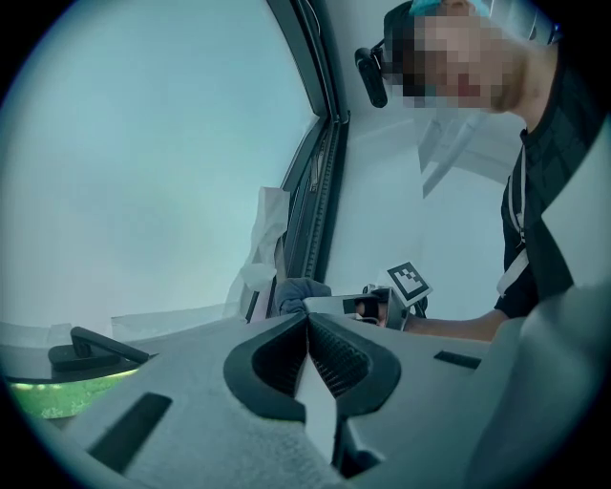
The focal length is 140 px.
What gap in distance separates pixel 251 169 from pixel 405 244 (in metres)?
0.44

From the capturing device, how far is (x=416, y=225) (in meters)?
0.34

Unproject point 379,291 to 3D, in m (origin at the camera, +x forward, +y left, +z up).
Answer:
(0.179, -0.103, -0.069)

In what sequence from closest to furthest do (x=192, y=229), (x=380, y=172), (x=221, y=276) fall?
(x=192, y=229)
(x=221, y=276)
(x=380, y=172)

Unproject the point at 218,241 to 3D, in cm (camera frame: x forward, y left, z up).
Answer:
(28.6, 18.9, 0.0)

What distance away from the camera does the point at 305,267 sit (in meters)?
0.38

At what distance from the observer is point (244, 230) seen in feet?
1.15

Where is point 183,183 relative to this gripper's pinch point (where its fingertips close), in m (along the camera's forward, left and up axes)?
(0.076, 0.207, 0.148)

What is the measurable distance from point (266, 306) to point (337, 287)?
0.23 metres

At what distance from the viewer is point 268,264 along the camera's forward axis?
0.36 metres

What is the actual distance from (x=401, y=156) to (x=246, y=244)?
557mm

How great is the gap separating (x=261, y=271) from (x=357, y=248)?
0.884 feet

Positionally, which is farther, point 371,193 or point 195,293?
point 371,193

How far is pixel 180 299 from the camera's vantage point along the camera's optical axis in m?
0.23

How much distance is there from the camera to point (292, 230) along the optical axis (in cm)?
43.1

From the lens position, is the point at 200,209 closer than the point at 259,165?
Yes

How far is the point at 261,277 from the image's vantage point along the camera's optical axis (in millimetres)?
339

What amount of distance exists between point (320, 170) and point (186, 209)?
1.233 feet

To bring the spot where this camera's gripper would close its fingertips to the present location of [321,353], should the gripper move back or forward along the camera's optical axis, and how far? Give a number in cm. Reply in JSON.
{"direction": "back", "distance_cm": 2.6}

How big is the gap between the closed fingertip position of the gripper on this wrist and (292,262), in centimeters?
30.6

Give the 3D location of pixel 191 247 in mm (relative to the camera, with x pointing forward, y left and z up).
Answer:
(232, 215, -12)

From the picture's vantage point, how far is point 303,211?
427 mm

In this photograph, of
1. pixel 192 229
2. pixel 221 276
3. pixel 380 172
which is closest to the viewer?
pixel 192 229

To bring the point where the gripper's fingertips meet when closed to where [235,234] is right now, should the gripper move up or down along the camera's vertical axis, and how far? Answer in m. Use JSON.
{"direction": "up", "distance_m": 0.070}

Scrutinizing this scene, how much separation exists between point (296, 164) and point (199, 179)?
31.2 cm

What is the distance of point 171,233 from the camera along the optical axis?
0.625 feet
